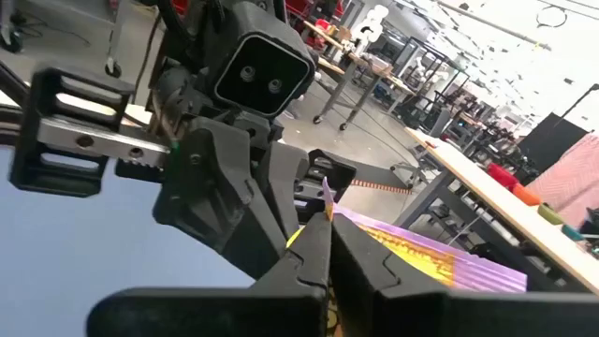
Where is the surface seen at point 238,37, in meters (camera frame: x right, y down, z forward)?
(-0.033, -0.068, 0.157)

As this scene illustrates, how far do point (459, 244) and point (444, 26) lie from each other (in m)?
4.11

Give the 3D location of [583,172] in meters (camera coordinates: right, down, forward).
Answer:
(2.440, 0.027, 2.600)

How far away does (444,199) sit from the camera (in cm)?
266.6

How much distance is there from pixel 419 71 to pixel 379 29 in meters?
2.04

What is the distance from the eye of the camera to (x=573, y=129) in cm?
334.8

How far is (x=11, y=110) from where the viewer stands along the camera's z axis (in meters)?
0.44

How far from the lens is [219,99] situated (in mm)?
177

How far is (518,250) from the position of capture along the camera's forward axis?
7.057ft

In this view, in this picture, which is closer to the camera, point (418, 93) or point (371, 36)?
point (371, 36)

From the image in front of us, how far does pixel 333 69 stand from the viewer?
3635 millimetres

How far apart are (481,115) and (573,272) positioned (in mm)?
3818

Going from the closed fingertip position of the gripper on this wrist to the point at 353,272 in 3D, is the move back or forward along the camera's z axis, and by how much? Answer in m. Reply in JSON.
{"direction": "back", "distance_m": 0.038}

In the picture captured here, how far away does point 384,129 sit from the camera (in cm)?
521.5

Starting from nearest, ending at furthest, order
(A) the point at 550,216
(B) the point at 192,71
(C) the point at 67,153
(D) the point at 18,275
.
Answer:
(C) the point at 67,153, (B) the point at 192,71, (D) the point at 18,275, (A) the point at 550,216

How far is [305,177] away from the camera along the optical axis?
0.22 m

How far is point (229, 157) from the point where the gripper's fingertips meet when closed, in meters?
0.06

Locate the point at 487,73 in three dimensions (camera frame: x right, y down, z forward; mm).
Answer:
(2895, -1505, 4700)

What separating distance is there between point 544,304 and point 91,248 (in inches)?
17.30

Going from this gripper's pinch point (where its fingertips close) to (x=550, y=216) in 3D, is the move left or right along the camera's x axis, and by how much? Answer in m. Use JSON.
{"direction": "right", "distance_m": 1.702}

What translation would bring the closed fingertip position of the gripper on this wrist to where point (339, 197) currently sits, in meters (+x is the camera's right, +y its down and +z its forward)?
(0.017, 0.002, 0.120)

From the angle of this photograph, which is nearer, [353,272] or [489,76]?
[353,272]

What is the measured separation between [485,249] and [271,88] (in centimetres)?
263.4

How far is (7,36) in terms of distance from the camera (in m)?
1.75

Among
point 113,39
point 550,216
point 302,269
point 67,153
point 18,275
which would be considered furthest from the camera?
point 113,39

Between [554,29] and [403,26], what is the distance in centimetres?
210.8

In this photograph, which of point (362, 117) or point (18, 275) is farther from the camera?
point (362, 117)
